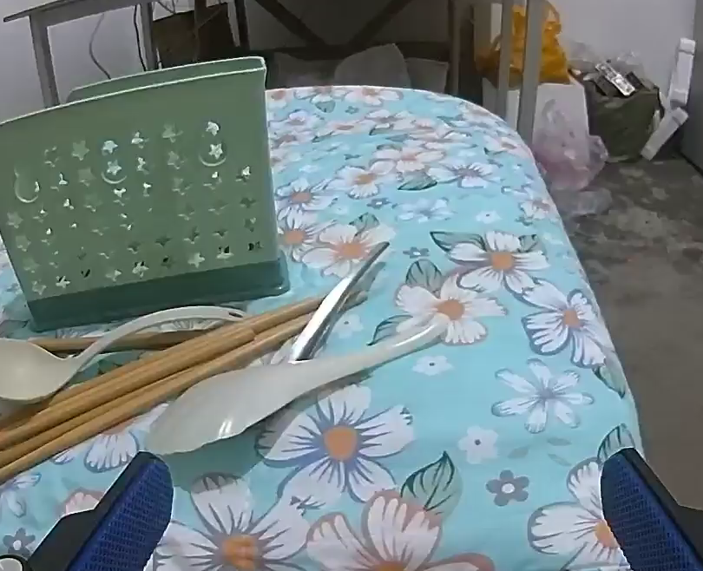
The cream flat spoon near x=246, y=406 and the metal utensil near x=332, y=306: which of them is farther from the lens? My answer is the metal utensil.
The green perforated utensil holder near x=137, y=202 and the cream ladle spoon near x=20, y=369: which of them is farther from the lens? My answer is the green perforated utensil holder.
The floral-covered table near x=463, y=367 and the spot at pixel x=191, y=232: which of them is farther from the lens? My answer is the spot at pixel x=191, y=232.
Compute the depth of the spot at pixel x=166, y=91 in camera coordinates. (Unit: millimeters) The depth is 267 mm.
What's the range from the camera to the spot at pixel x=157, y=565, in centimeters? I'd estimate 19.4 cm.
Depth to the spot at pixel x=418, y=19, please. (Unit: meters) 1.807 m or so.
